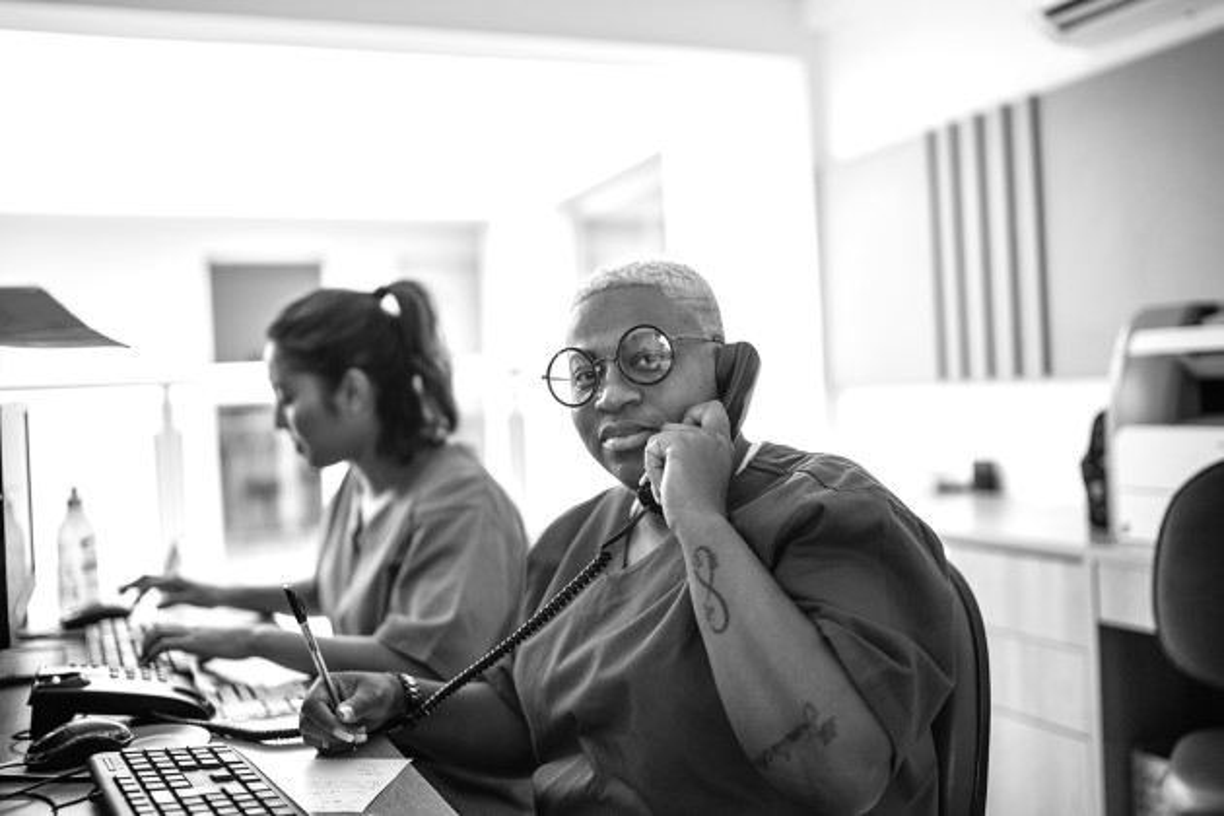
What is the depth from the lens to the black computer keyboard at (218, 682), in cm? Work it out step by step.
Edges: (85, 639), (300, 706)
Actual size across the view ≈ 34.2 cm
Apparent size = √((300 - 85)² + (706 - 639)²) = 225 px
Focal length ≈ 1140 px
Depth = focal length × actual size / apparent size = 1140 × 34.2 / 225 = 173.3 cm
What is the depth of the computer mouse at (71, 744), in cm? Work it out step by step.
Edges: (24, 765), (127, 724)
Actual size across the view ≈ 12.4 cm
Apparent size = √((127 - 24)² + (765 - 724)²) = 111 px
Depth = focal length × actual size / apparent size = 1140 × 12.4 / 111 = 127.4 cm
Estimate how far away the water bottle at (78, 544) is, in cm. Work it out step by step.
Edges: (75, 487), (75, 613)
Actual size across the view ≈ 26.6 cm
Apparent size = 613 - 487 = 126 px
Depth = focal length × actual size / apparent size = 1140 × 26.6 / 126 = 240.7 cm
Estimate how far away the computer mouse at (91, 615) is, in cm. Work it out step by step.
Edges: (60, 626), (131, 608)
Actual size across the view ≈ 14.4 cm
Apparent size = √((131 - 60)² + (626 - 608)²) = 73 px
Depth = focal length × actual size / apparent size = 1140 × 14.4 / 73 = 224.9 cm
